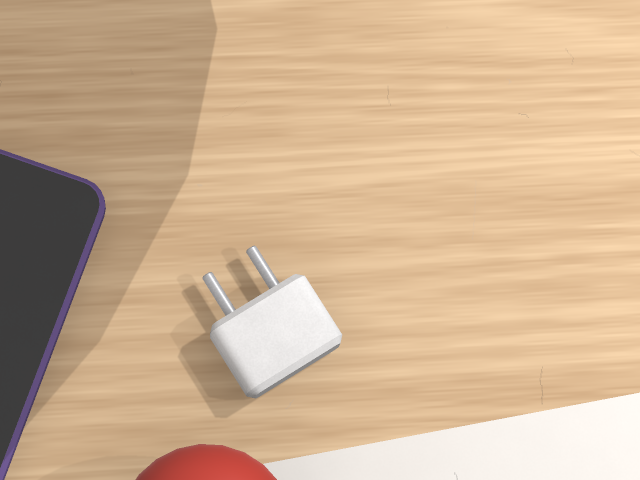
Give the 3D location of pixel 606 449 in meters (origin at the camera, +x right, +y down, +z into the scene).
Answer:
(0.106, 0.078, 0.683)

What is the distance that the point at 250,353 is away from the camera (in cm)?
66.5

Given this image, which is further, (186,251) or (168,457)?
(186,251)

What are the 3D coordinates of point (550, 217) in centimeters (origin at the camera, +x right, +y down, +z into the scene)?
(8.8, -0.9, 70.1)

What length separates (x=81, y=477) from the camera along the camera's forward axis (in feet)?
2.196

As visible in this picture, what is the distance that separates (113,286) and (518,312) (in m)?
0.152

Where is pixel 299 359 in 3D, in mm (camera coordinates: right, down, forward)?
(-7, 43, 666)

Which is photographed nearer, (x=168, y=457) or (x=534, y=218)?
(x=168, y=457)

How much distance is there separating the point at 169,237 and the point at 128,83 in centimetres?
6.2

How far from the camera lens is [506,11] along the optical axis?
28.25 inches

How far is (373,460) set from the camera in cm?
67.7

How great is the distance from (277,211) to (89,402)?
10.0 centimetres

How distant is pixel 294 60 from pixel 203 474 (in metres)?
0.175

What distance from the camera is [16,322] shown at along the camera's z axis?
67.1 cm

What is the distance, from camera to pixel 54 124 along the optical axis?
697 millimetres

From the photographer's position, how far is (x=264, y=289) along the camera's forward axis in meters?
0.688

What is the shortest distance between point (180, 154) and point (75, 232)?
0.167 ft

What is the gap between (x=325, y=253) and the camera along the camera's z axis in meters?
0.693

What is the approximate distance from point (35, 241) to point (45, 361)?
0.147 feet

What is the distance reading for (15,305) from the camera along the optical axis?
67.3cm

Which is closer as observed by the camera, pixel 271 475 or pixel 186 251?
pixel 271 475
